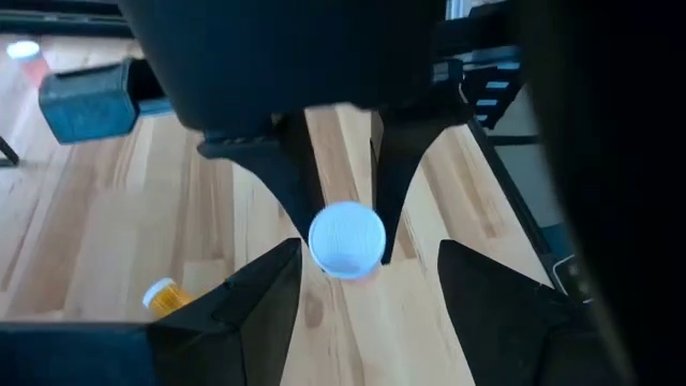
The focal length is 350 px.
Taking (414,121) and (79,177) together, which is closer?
(414,121)

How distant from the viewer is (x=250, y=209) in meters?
0.348

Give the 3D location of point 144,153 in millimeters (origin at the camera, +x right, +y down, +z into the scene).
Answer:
(-213, -44, 366)

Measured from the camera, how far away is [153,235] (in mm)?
317

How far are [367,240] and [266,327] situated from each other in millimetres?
53

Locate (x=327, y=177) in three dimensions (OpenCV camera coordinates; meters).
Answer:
(-0.020, -0.020, 0.387)

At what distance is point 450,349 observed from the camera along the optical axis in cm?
30.1

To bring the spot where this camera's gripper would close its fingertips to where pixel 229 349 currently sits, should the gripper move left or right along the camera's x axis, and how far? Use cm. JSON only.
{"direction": "left", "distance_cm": 2.7}

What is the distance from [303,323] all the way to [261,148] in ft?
0.707

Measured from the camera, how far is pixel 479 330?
82 mm

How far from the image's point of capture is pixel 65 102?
10.3cm

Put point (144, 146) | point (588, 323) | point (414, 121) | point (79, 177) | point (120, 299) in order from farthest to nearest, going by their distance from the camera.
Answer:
1. point (144, 146)
2. point (79, 177)
3. point (120, 299)
4. point (414, 121)
5. point (588, 323)

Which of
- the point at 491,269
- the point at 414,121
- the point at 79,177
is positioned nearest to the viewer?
the point at 491,269

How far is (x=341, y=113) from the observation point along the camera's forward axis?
1.482ft

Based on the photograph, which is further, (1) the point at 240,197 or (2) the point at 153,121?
(2) the point at 153,121

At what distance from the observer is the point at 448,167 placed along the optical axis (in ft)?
1.393

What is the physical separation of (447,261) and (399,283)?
0.785 ft

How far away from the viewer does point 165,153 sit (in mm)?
371

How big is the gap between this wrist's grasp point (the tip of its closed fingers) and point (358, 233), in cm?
1.1

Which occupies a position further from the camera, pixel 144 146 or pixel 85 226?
pixel 144 146

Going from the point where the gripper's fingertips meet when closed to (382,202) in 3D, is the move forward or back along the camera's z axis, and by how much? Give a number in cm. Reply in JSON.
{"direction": "forward", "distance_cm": 3.0}

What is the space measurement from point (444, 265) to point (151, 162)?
1.155 ft

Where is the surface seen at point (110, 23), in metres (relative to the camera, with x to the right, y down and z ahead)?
(-0.312, -0.230, 0.457)

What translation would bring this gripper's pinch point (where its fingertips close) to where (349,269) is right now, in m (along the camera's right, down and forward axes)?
(-0.009, 0.006, 0.007)

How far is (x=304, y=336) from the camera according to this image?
28.8 centimetres

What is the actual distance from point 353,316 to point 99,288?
0.212m

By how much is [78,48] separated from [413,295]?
0.509 meters
